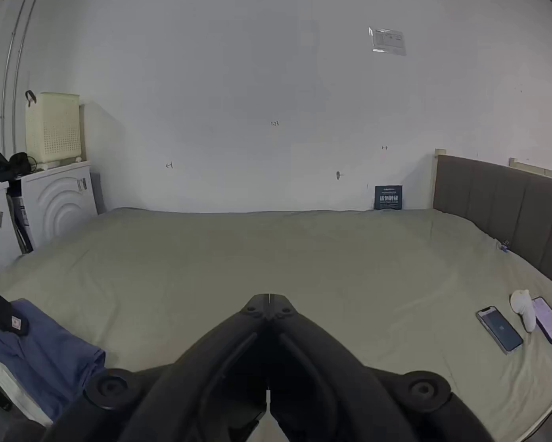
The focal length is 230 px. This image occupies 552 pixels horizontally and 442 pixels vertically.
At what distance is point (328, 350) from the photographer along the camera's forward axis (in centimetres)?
6.8

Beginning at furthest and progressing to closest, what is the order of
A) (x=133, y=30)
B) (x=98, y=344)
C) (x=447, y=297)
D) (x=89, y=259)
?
(x=133, y=30)
(x=89, y=259)
(x=447, y=297)
(x=98, y=344)

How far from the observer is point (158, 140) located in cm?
116.6

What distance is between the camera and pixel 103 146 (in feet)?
3.915

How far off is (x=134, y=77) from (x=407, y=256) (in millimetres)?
1696

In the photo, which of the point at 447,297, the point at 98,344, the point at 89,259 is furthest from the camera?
the point at 89,259

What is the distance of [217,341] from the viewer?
72 millimetres

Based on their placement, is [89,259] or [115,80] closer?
[89,259]

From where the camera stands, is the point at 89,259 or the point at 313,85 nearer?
the point at 89,259

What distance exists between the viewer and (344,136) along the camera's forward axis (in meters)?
1.108

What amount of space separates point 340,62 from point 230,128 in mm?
707

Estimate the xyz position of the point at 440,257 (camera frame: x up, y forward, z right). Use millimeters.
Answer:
(-131, 599, 529)

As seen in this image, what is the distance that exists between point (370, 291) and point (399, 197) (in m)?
0.887

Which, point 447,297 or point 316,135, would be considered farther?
point 316,135

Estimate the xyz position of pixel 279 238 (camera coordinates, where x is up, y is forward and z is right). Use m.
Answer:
(-0.067, 0.856, 0.014)

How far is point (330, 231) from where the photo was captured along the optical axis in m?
0.904

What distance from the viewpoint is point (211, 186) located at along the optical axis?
1240mm

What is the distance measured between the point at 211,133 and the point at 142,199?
644 mm

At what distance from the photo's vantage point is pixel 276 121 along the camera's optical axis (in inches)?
43.41

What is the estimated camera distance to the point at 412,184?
3.823 feet

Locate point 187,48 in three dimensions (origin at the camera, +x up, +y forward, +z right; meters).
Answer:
(0.978, 0.967, -0.510)

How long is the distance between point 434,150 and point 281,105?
3.085ft

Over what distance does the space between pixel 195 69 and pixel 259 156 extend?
25.07 inches
